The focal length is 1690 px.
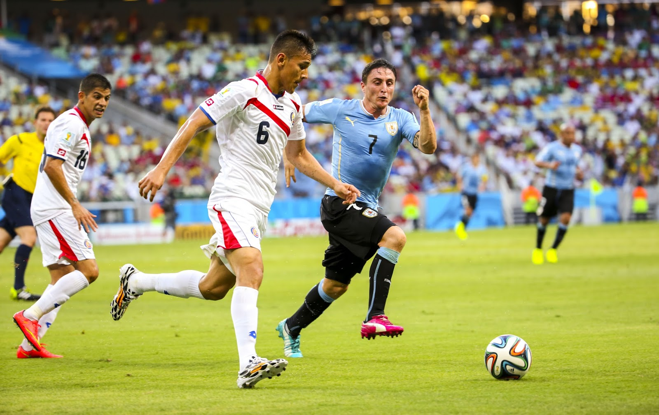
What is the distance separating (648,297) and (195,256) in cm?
1879

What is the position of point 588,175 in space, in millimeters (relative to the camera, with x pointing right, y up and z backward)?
(10916, 1370, -71250)

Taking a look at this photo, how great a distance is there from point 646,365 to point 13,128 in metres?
49.2

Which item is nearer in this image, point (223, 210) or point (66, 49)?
point (223, 210)

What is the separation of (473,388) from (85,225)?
13.7 ft

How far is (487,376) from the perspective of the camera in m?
12.5

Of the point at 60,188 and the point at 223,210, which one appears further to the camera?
the point at 60,188

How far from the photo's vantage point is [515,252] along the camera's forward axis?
39937mm

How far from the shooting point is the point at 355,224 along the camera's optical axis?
48.3 feet

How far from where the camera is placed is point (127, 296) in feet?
46.3

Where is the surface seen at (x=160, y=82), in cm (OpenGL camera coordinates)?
(-740, 548, -7425)

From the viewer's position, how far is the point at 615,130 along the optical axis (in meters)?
77.2

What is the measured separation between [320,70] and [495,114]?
8346 mm

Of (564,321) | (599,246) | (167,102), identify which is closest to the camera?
(564,321)

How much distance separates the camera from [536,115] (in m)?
78.1

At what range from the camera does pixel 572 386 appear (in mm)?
11375

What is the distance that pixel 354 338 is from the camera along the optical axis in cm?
1703

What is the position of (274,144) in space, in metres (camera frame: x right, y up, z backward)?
(-0.41, 0.47, -12.58)

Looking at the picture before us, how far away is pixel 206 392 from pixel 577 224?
5602 cm

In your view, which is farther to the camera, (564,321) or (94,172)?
(94,172)

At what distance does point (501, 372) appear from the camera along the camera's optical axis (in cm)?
1218

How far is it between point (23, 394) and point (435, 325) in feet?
26.5

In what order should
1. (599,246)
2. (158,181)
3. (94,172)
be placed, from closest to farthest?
(158,181) < (599,246) < (94,172)
